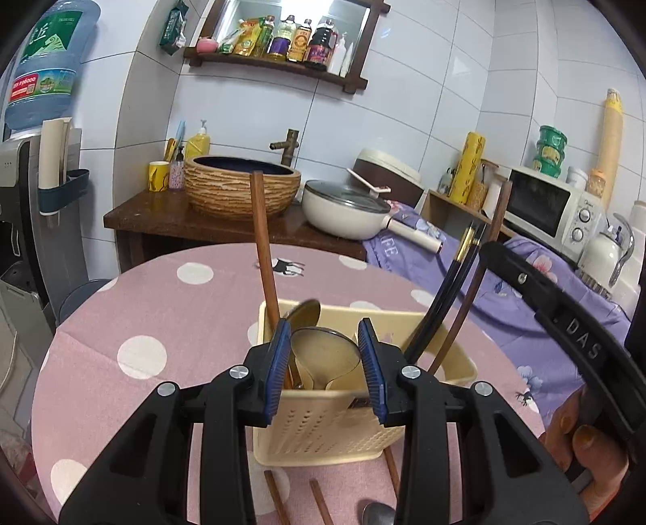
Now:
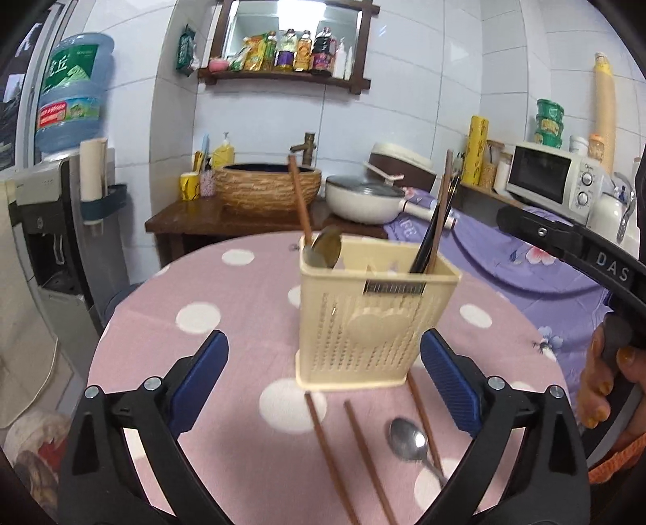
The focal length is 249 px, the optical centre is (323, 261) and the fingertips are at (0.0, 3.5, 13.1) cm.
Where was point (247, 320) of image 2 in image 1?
[198, 365]
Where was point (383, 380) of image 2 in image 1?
[355, 456]
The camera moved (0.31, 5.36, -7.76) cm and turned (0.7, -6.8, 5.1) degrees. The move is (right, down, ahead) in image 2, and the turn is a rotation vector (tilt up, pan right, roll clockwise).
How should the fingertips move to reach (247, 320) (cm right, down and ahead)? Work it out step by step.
In image 1: (198, 365)
Lens distortion: too large to triangulate
Depth by eye ~ 34.4 cm
Right of the camera ~ -11.0 cm
Down from the camera ~ 8.6 cm
From the fingertips = (right, down, depth) - fingertips = (-11.0, 8.6, 34.4) - (0.0, 3.5, 13.1) = (-11.0, 5.1, 21.3) cm
If I closed now, would that point be between the fingertips? no
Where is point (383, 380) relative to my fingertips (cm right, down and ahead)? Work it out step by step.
In image 1: (355, 456)
Lens distortion: too large to triangulate
Depth by eye ~ 26.0 cm
Right of the camera ~ 7.0 cm
Down from the camera ~ 13.9 cm
From the fingertips = (right, down, depth) - fingertips = (7.0, 13.9, 26.0) - (0.0, 3.5, 13.1) = (7.0, 10.4, 12.9) cm
If I closed now, would that point be between the fingertips? no
